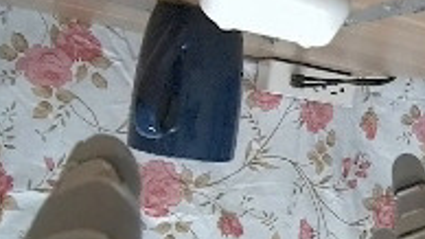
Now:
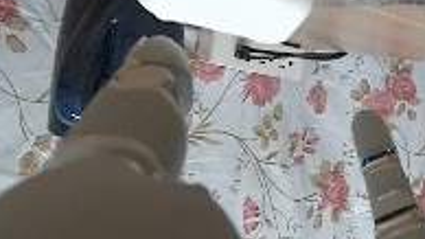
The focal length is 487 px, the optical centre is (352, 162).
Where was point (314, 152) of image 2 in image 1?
[366, 176]
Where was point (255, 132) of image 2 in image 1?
[309, 157]
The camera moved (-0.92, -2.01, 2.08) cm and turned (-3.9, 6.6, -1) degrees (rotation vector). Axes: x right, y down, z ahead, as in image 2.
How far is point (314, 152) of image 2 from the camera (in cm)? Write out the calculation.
Match in image 1: (366, 176)
Lens distortion: small
Without the rotation = (366, 176) rotated by (3.9, -6.6, 1) degrees = (310, 143)
Shift in y = 143 − 152 = -9 px, too small to triangulate
Estimated depth ≈ 82.0 cm
